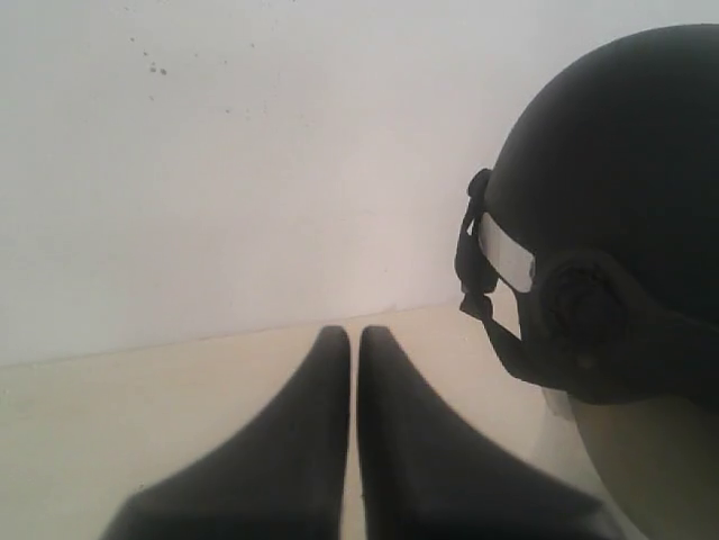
How far is the helmet at (607, 203) from where the picture was taken? Answer in mm. Number only.
Answer: 182
How far from the camera would you say the spot at (208, 110) is? Answer in mm. Number only.
Answer: 573
Please identify which of the round visor pivot at (579, 304) and the black strap clip at (478, 263) is nearest the camera.
Answer: round visor pivot
Distance of the spot at (32, 96) from the lens? Answer in mm. Number only.
Answer: 514
How far is the spot at (35, 183) from me, looking through this camera? Answer in mm. Number only.
Answer: 553
How far off is the round visor pivot at (579, 304) from the spot at (590, 263)? Answer in mm. Number only.
Answer: 15
